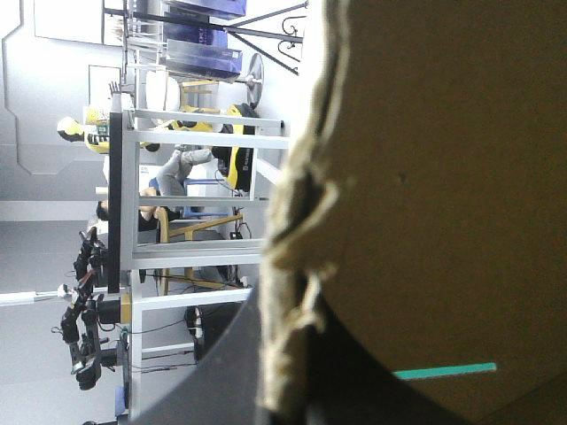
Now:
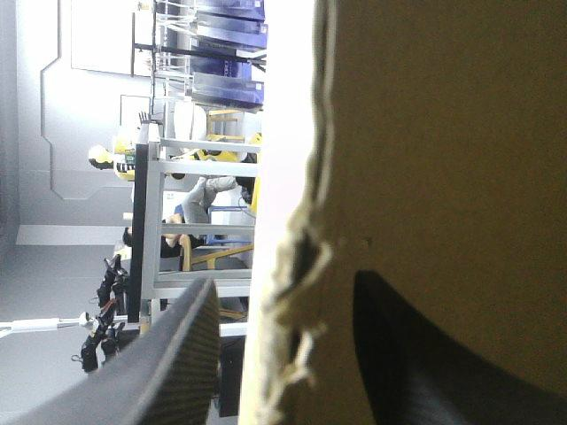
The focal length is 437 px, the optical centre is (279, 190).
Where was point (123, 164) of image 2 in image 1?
[95, 135]
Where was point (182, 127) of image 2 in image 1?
[155, 100]
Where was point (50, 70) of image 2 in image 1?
[13, 38]
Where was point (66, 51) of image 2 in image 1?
[28, 18]
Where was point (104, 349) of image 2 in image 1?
[84, 320]
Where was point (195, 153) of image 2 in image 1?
[169, 125]
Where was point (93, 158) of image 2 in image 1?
[62, 129]
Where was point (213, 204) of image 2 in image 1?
[189, 177]
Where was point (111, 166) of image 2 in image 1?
[81, 138]
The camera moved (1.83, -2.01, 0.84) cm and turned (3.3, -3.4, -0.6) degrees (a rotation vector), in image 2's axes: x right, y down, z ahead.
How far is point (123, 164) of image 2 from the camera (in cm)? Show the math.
Same point in image 1: (95, 135)
Lens distortion: small
Without the rotation = (95, 135) rotated by (-3.3, 3.4, 0.6) degrees = (126, 160)
Disparity in y = 160 - 164 = -4 px, too small to triangulate
Depth by eye ≈ 255.1 cm
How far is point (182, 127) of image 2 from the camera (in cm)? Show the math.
Same point in image 1: (155, 100)
Lens distortion: small
Without the rotation = (155, 100) rotated by (-3.3, 3.4, 0.6) degrees = (184, 126)
Disparity in x = 184 - 182 = 2 px, too small to triangulate
Depth by eye ≈ 344.7 cm
